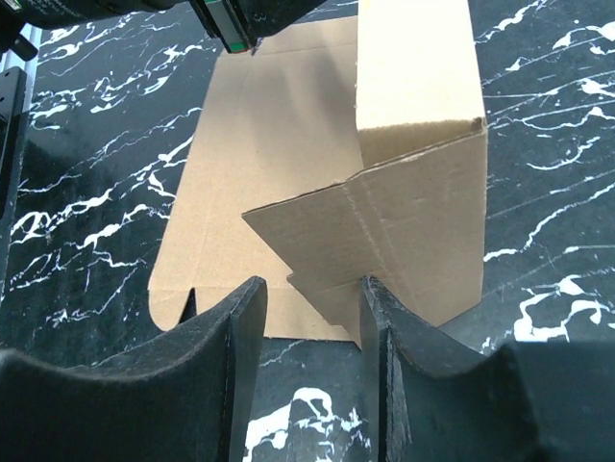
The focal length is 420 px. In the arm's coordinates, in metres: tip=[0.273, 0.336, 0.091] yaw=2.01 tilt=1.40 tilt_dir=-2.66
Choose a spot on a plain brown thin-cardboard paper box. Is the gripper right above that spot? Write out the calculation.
Plain brown thin-cardboard paper box: pixel (347, 220)
Going straight down, the gripper lands at: (310, 284)
Gap right in the image ≈ 0.022 m
Gap up in the image ≈ 0.004 m
Image right, in the arm's axes = (cos(yaw), sin(yaw)) = (cos(2.01), sin(2.01)) = (-0.425, 0.905)
Image up, in the arm's axes = (-sin(yaw), cos(yaw)) = (-0.905, -0.425)
Move = gap right × image right + gap up × image up = 0.022 × (-0.425, 0.905) + 0.004 × (-0.905, -0.425) = (-0.013, 0.018) m
New position = tip + move = (0.273, 0.336) + (-0.013, 0.018) = (0.260, 0.354) m
Length of the move = √((-0.013)² + 0.018²) = 0.022 m
Lined up (within 0.02 m)? 0.022 ≥ 0.02, so no
